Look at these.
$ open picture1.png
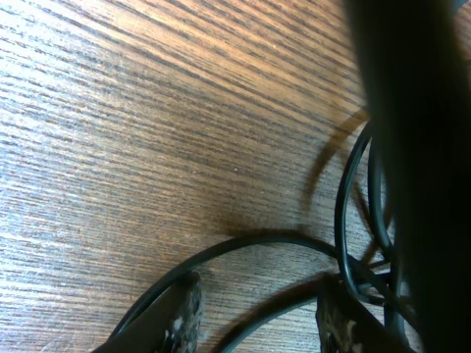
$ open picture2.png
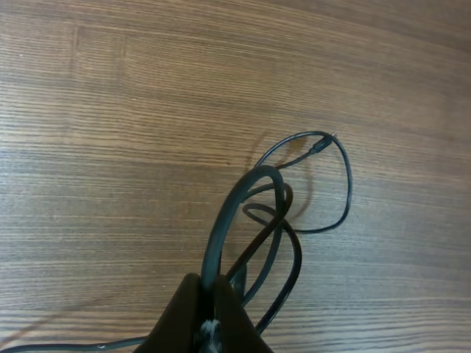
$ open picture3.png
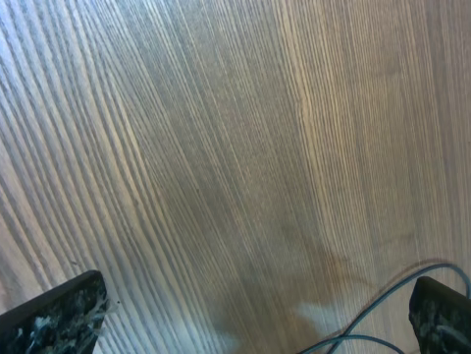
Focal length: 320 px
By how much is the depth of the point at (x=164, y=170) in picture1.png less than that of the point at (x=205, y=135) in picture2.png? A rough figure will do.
7 inches
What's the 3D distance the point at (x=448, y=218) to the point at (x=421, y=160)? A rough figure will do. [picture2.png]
3 inches
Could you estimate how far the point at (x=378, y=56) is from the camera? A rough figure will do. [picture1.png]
4 inches
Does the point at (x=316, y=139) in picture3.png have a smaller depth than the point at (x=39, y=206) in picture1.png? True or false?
False
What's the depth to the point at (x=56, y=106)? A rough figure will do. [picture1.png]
3 inches
